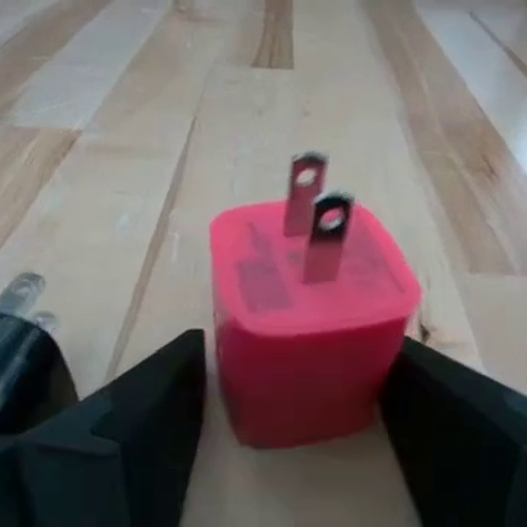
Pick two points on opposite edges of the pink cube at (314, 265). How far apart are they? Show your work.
Actual size ≈ 5.8 cm
Edges: (308, 152), (324, 439)
Apparent size = √((324 - 308)² + (439 - 152)²) = 287 px
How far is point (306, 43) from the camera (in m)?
0.295
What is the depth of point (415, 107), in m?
0.228
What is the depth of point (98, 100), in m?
0.225
